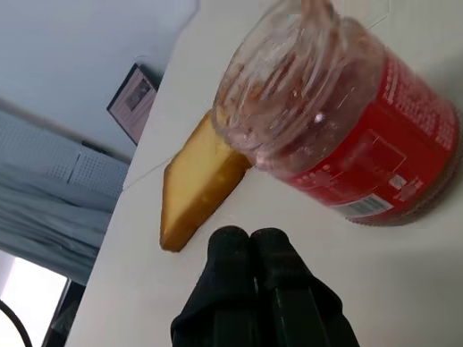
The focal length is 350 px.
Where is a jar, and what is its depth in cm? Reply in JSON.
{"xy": [319, 105], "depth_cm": 10.1}
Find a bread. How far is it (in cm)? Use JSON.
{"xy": [206, 170], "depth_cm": 28.8}
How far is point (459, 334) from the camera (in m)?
0.107
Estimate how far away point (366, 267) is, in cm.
14.7
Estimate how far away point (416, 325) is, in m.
0.120
